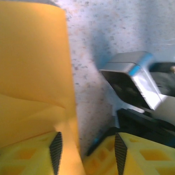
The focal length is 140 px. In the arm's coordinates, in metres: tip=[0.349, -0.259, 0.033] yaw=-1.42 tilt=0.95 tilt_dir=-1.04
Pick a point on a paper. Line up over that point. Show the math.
Paper: pixel (16, 73)
Where the gripper would land: (66, 130)
Error right in the image ~ -0.033 m
Error up in the image ~ 0.044 m
Image right, in the arm's axes = (cos(yaw), sin(yaw)) = (cos(-1.42), sin(-1.42)) = (0.150, -0.989)
Image up, in the arm's axes = (-sin(yaw), cos(yaw)) = (0.989, 0.150)
Move = error right * image right + error up * image up = -0.033 * (0.150, -0.989) + 0.044 * (0.989, 0.150) = (0.039, 0.039) m
Target = tip + move = (0.349, -0.259) + (0.039, 0.039) = (0.388, -0.220) m
Distance to move = sqrt(0.039**2 + 0.039**2) = 0.055 m
Lined up before the move (within 0.02 m)? 0.055 >= 0.02, so no
